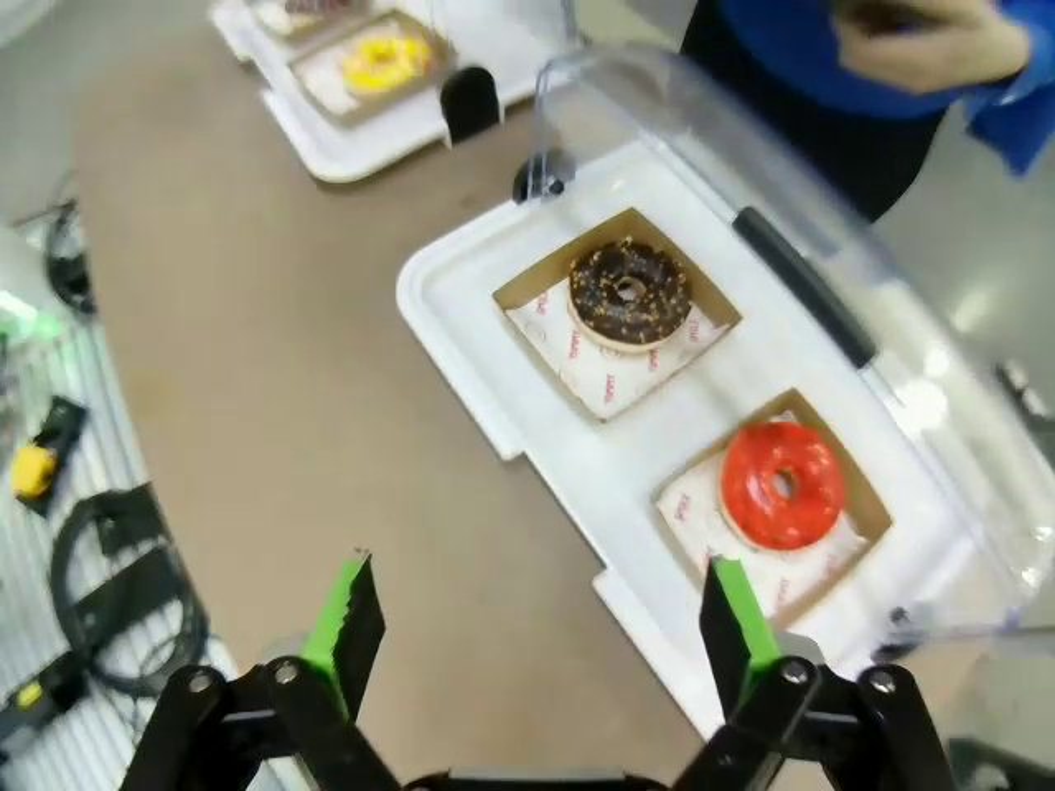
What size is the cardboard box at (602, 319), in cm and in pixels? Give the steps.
True size ≈ 14.1 cm
Endpoints: (543, 363), (688, 258)
Apparent size = √((688 - 543)² + (363 - 258)²) = 179 px
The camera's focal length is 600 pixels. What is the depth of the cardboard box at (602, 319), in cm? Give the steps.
Distance from the camera = focal length × true size / apparent size = 600 × 14.1 / 179 = 47.3 cm
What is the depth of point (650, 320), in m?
0.417
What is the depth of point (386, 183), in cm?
50.8
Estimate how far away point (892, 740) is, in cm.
6.9
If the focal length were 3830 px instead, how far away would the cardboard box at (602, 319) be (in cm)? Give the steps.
Distance from the camera = focal length × true size / apparent size = 3830 × 14.1 / 179 = 301.7 cm
